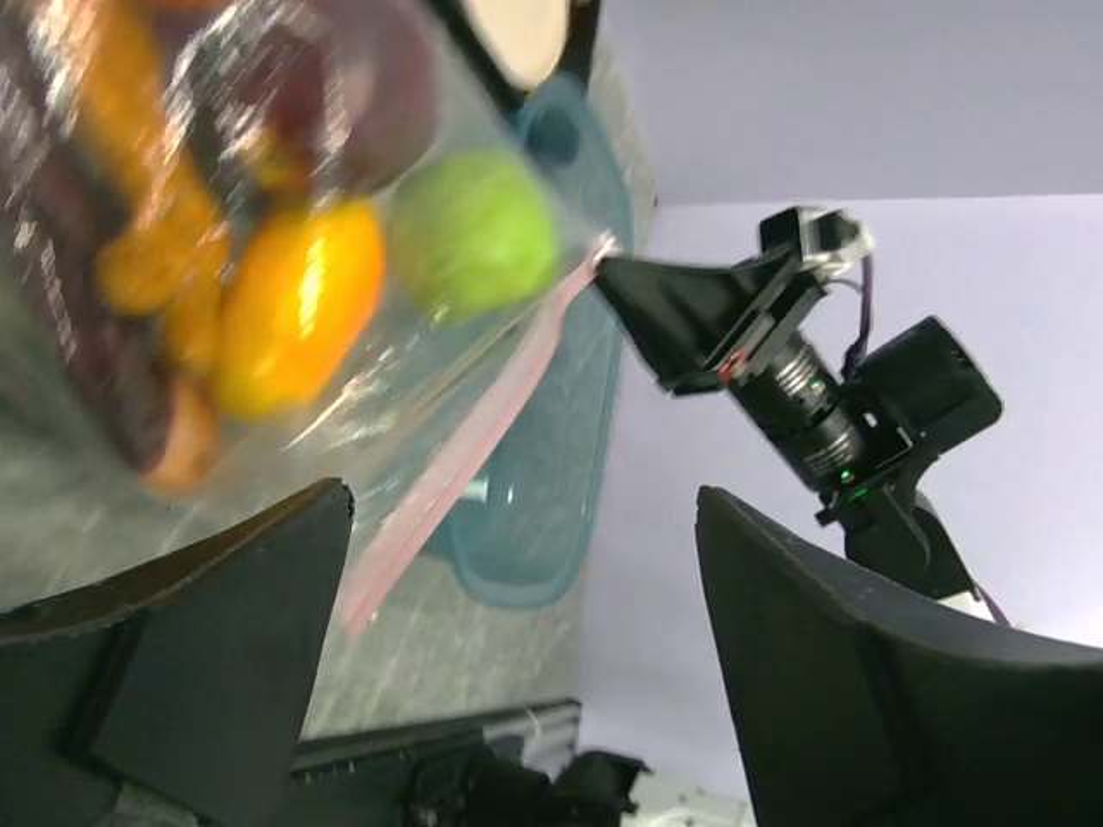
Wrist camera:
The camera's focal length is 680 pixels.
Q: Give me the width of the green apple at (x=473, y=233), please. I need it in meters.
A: About 0.076 meters.
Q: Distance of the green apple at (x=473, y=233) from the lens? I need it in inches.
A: About 11.0 inches.
